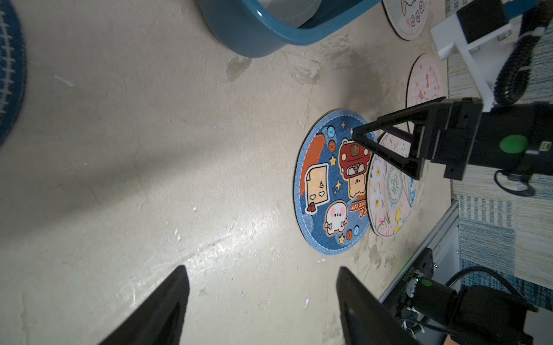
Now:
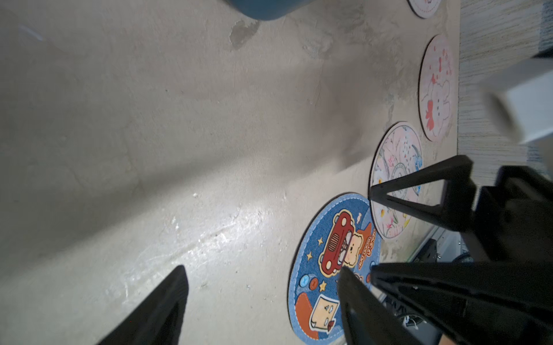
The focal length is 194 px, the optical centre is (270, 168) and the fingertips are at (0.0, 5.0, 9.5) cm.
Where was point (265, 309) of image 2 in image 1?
[259, 314]
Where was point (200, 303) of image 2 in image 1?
[199, 307]
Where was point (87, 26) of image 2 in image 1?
[107, 72]
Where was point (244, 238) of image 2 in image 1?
[239, 248]
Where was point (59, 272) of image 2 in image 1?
[78, 278]
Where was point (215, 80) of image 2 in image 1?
[213, 109]
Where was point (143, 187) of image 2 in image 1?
[150, 203]
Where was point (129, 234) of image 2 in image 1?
[137, 244]
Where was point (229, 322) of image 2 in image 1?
[225, 326]
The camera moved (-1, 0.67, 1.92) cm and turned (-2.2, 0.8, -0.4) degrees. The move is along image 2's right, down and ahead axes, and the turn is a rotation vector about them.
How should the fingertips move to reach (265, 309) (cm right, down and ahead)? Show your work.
Match in image 1: (259, 314)
Lens distortion: small
With the camera's turn undone = (259, 314) rotated by (2.2, -0.8, 0.4) degrees = (256, 303)
Parallax in x = 256 - 265 = -9 px, too small to triangulate
Estimated depth: about 18.6 cm
Right of the camera: about -0.5 cm
Down from the camera: about 12.7 cm
From the fingertips = (right, down, depth) - fingertips = (-0.5, 12.7, 18.6) - (0.0, 5.0, 9.5) = (-0.5, 7.7, 9.1) cm
Is that point where the fingertips would close? no
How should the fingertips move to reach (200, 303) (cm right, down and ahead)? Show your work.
Match in image 1: (199, 307)
Lens distortion: small
With the camera's turn undone = (199, 307) rotated by (2.2, -0.8, 0.4) degrees = (197, 296)
Parallax in y = 296 - 303 = -7 px, too small to triangulate
Estimated depth: about 15.0 cm
Right of the camera: about -5.4 cm
Down from the camera: about 9.8 cm
From the fingertips = (right, down, depth) - fingertips = (-5.4, 9.8, 15.0) - (0.0, 5.0, 9.5) = (-5.4, 4.8, 5.5) cm
Is that point where the fingertips would close? no
